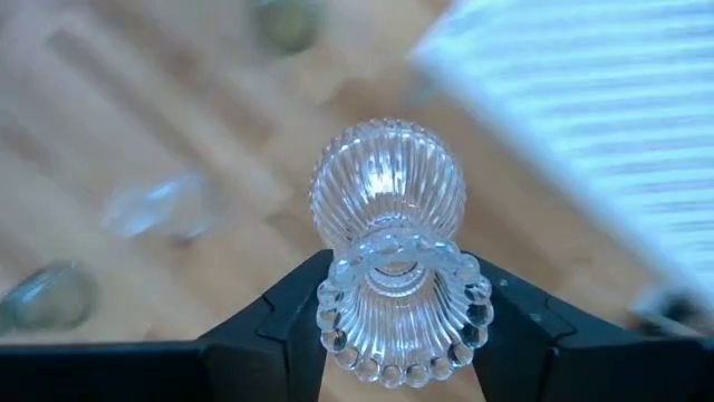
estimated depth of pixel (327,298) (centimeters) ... 8.1
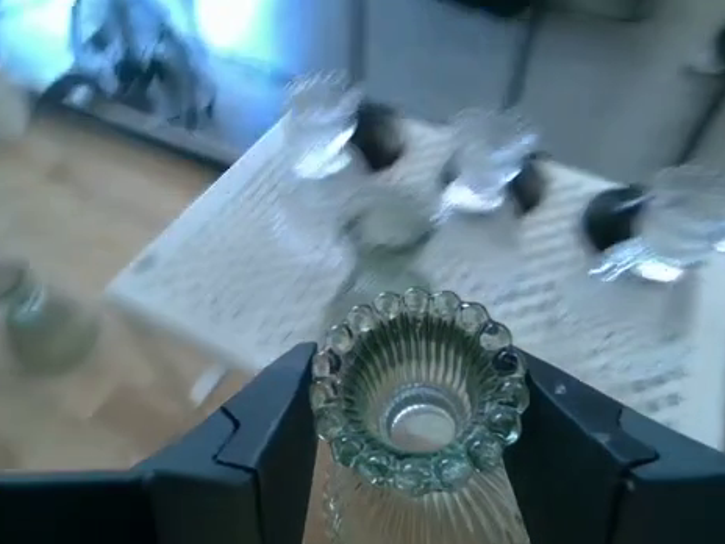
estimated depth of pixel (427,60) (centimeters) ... 237.7
